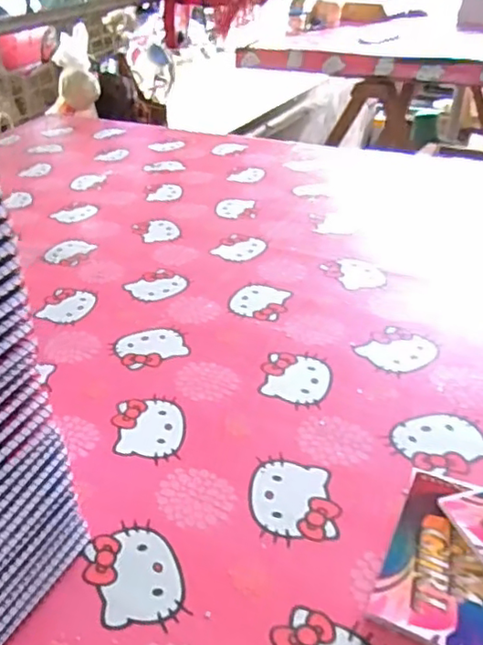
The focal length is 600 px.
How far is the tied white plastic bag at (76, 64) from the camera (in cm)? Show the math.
Edges: (81, 22), (71, 115)
True size ~ 25.0 cm
Size in the image = sqrt((81 - 71)**2 + (115 - 22)**2) = 94 px
Distance = focal length * true size / size in the image = 600 * 25.0 / 94 = 159.6 cm
